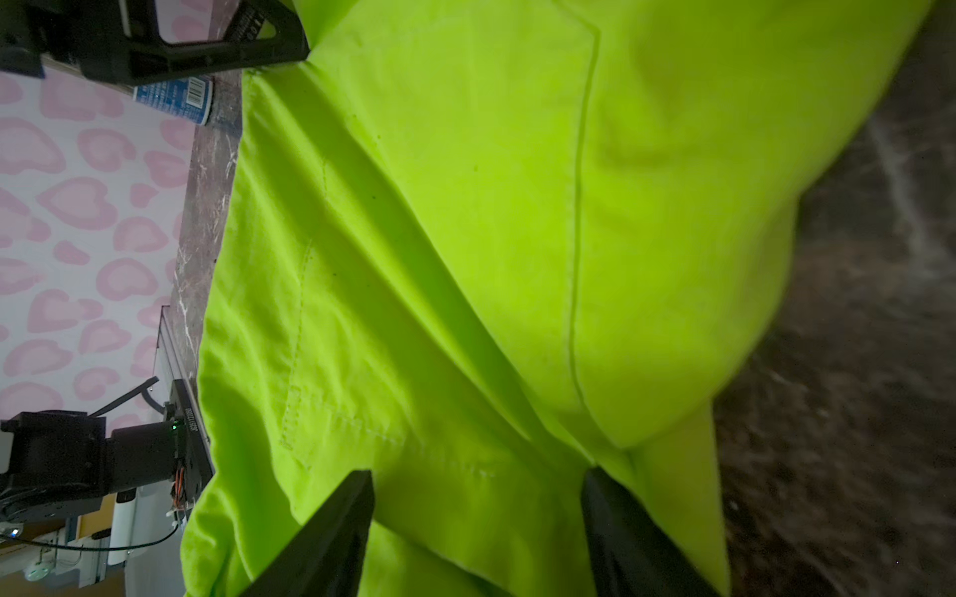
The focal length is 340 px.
Compute the left/right, up/down and forward/back components of the move to the cloth near (523,179), in the hand frame. In cm, please. Answer in a sentence.

The move that takes the tool tip to the cloth near (523,179), in its own frame, is 1.3 cm right, 7.3 cm up and 4.1 cm forward.

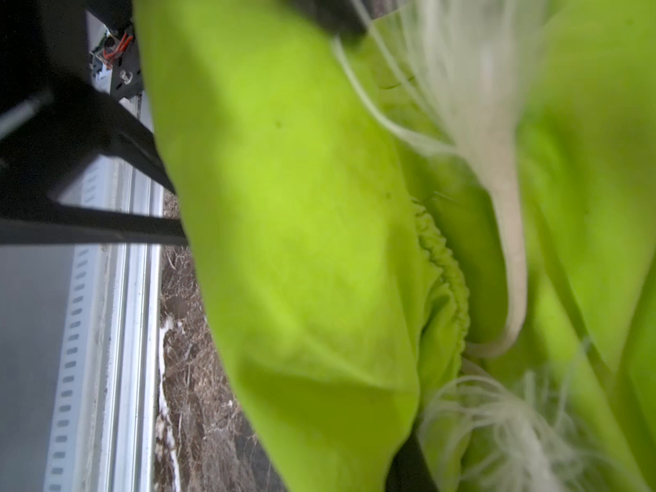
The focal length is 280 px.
Compute the left/right, up/down and forward/back components of the move to the green cloth near (621,152), in the hand frame. In cm, please. Answer in a sentence.

The move that takes the tool tip to the green cloth near (621,152), in its own frame, is 9.2 cm right, 7.2 cm up and 3.8 cm forward.

